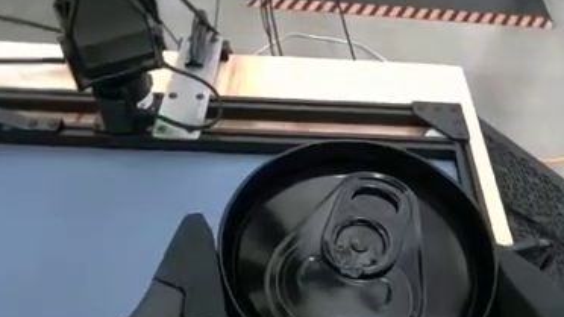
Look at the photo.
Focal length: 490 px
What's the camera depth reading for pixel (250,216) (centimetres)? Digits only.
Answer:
10.5
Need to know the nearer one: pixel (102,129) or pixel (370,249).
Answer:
pixel (370,249)
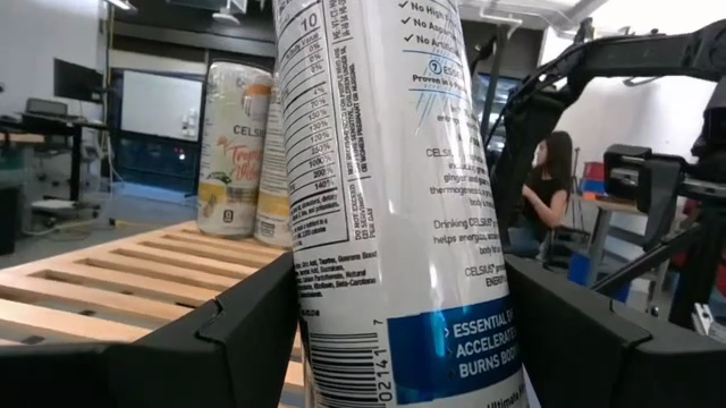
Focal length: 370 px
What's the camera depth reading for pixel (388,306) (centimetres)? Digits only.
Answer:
7.6
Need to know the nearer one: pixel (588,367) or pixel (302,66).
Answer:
pixel (588,367)
